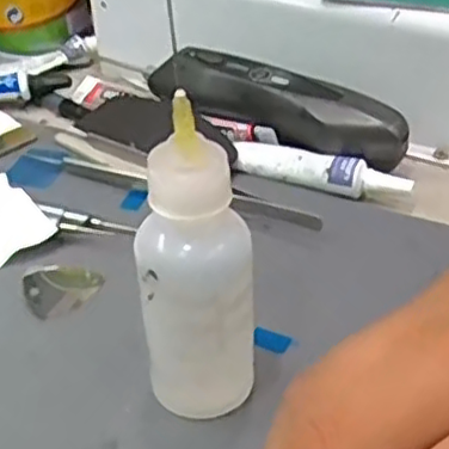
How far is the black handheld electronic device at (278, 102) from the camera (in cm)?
38.7
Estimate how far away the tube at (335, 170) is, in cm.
35.9
